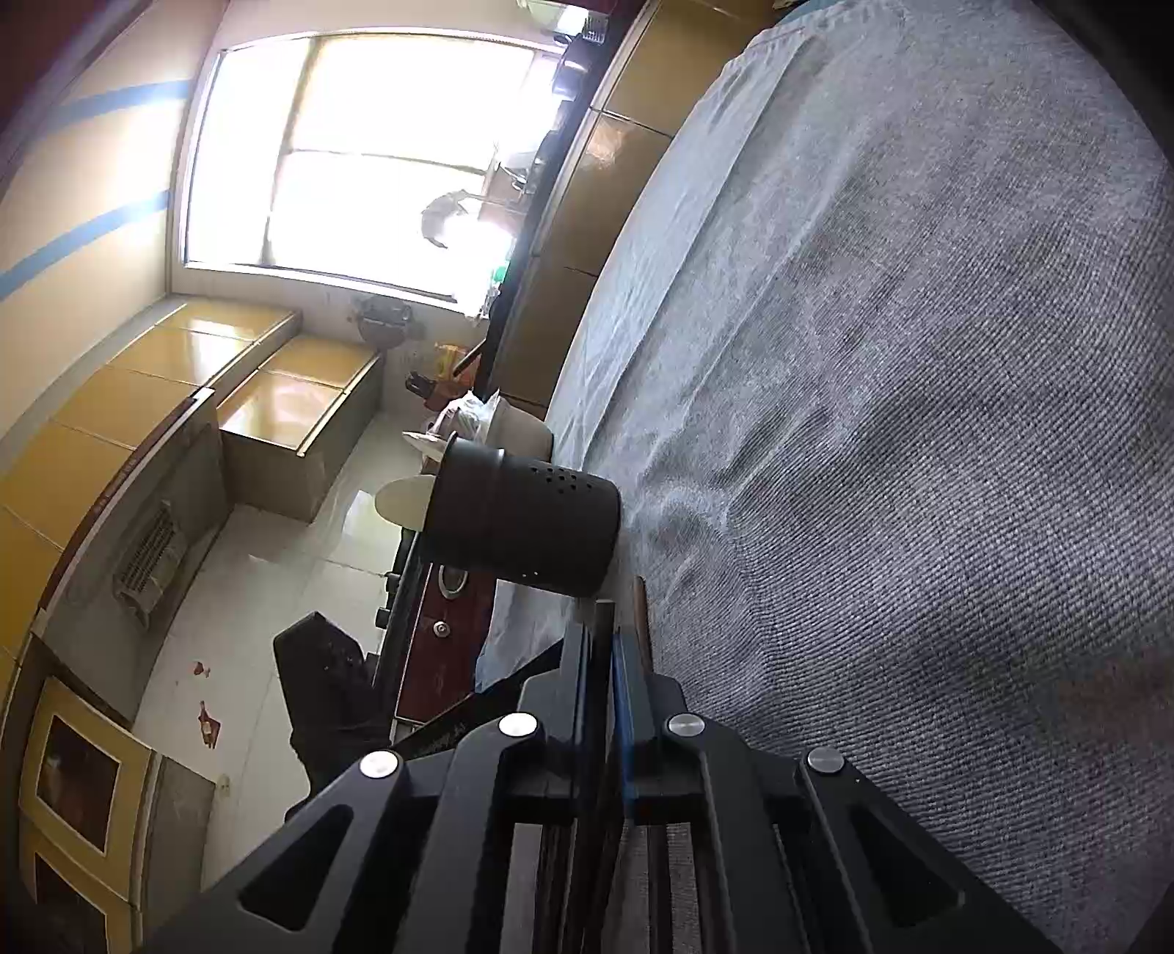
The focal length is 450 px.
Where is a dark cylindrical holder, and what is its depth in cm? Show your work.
Location: (540, 525)
Edge pixels: (507, 579), (538, 460)
Apparent size = √((538 − 507)² + (579 − 460)²) = 123 px
Actual size ≈ 6.7 cm
Depth = focal length × actual size / apparent size = 450 × 6.7 / 123 = 24.5 cm
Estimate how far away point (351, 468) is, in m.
1.597
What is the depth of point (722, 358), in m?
0.166
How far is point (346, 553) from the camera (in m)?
1.356
